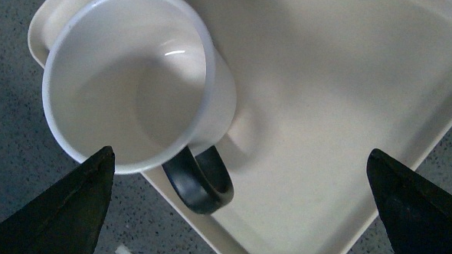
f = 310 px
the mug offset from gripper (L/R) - 6.9 cm left.
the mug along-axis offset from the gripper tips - 13.2 cm.
